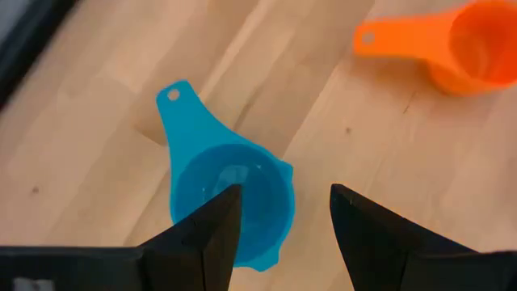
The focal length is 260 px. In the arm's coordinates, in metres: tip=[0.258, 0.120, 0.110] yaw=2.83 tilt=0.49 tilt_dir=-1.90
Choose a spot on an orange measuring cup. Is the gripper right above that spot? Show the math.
Orange measuring cup: at (477, 48)
Going straight down, the gripper lands at: (275, 191)
Error right in the picture ≈ 0.178 m
Error up in the picture ≈ 0.120 m
Picture right, in the arm's axes = (cos(yaw), sin(yaw)) = (cos(2.83), sin(2.83)) = (-0.952, 0.307)
Picture up, in the arm's axes = (-sin(yaw), cos(yaw)) = (-0.307, -0.952)
Move = error right · picture right + error up · picture up = 0.178 · (-0.952, 0.307) + 0.120 · (-0.307, -0.952) = (-0.206, -0.060) m
New position = tip + move = (0.258, 0.120) + (-0.206, -0.060) = (0.052, 0.060) m
Distance to move = √((-0.206)² + (-0.060)²) = 0.215 m
Lined up (within 0.02 m)? 0.215 ≥ 0.02, so no
